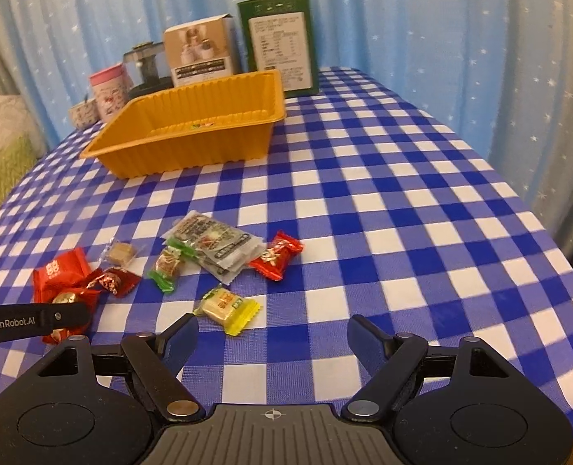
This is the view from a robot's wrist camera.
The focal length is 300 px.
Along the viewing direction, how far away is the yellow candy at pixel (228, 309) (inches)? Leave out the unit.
8

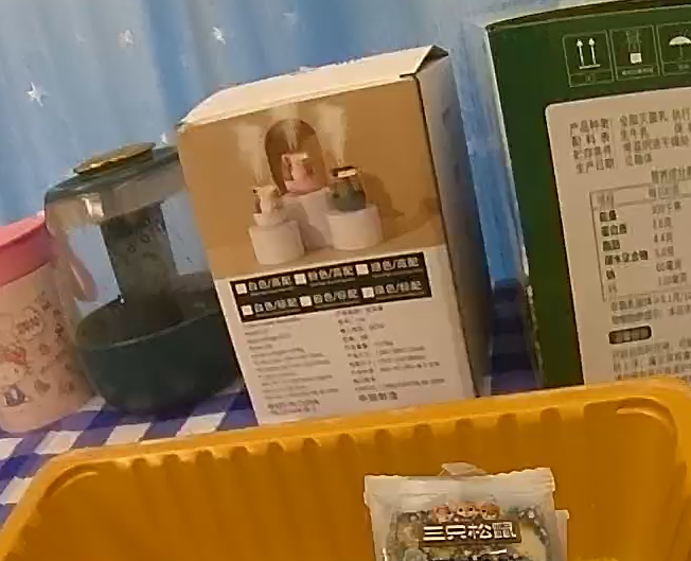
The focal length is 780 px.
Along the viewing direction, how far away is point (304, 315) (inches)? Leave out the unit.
17

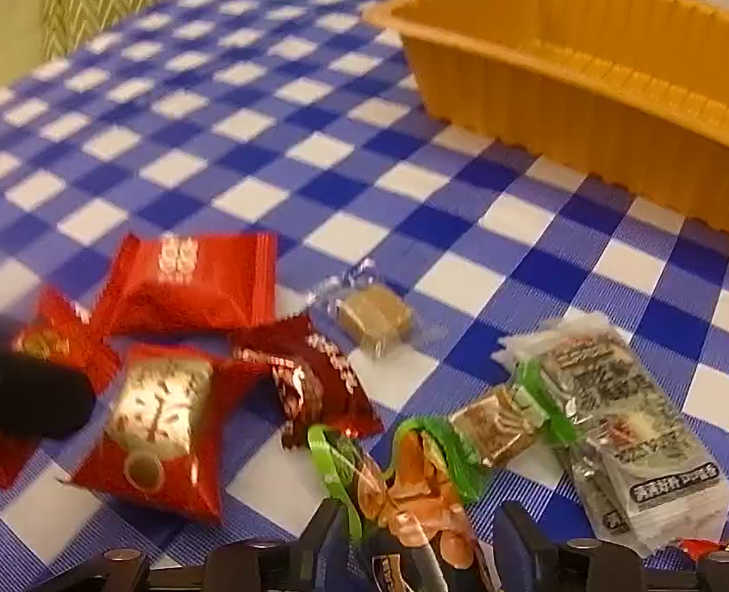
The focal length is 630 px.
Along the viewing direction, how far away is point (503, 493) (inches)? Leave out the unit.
7

